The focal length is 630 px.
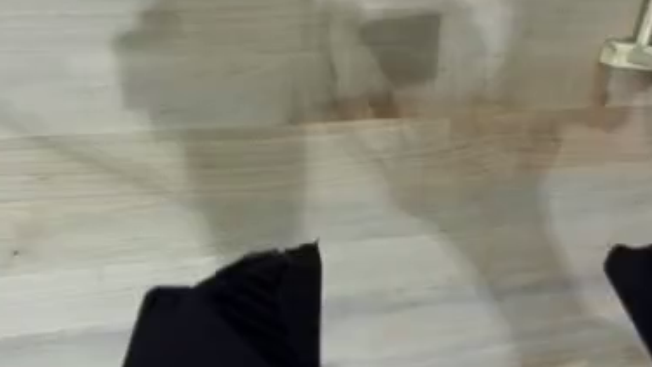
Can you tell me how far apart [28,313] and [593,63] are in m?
0.427

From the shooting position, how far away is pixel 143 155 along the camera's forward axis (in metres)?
0.398

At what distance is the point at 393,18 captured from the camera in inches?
15.99

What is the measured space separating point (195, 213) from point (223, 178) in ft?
0.101

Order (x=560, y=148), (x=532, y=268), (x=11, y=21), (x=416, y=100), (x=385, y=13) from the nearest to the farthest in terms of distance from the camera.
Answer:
(x=11, y=21) → (x=385, y=13) → (x=416, y=100) → (x=560, y=148) → (x=532, y=268)

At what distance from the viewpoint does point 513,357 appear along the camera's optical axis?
1.802 feet

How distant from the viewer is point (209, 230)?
42.9 centimetres

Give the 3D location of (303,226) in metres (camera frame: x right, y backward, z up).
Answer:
(-0.016, -0.447, -0.031)

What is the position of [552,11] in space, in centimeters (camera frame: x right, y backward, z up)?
(15.2, -43.3, 11.5)

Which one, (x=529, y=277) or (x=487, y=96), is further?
(x=529, y=277)

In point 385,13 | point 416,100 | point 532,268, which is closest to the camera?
point 385,13

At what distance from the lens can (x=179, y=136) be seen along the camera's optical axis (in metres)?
0.400

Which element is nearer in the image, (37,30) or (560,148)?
(37,30)

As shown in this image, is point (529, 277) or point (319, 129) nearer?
point (319, 129)

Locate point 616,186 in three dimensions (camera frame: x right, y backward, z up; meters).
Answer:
(0.230, -0.505, -0.003)

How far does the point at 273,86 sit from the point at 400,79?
0.085 metres

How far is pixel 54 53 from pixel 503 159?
308 mm

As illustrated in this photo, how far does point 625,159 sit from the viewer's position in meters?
0.496

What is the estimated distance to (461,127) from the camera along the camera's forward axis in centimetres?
44.9

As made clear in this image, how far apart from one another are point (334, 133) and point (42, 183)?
187mm

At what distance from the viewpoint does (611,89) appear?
468mm

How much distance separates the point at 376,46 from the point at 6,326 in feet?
1.007

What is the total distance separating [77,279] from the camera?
41.9 cm
